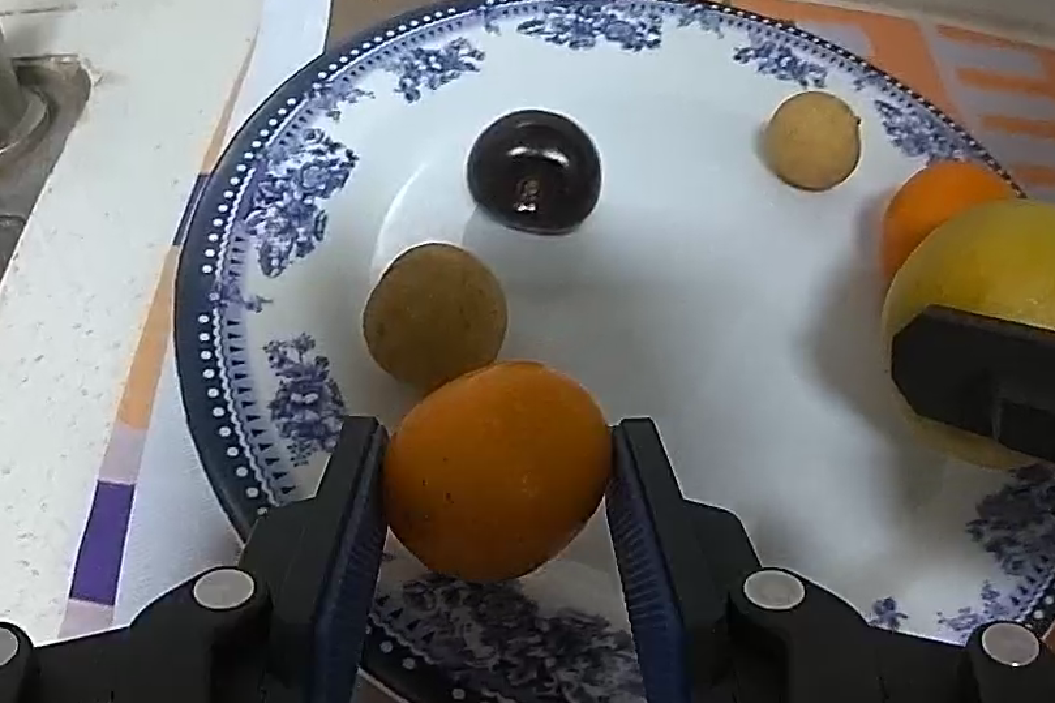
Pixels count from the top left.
[request] If the image were cropped to keep only x < width / 2, would the large yellow fruit at column 1016, row 260 be cut out?
[reply] yes
[request] Swinging the camera to the right, is the large yellow fruit at column 1016, row 260 lost from view later or earlier than the middle of the current shot?
[reply] later
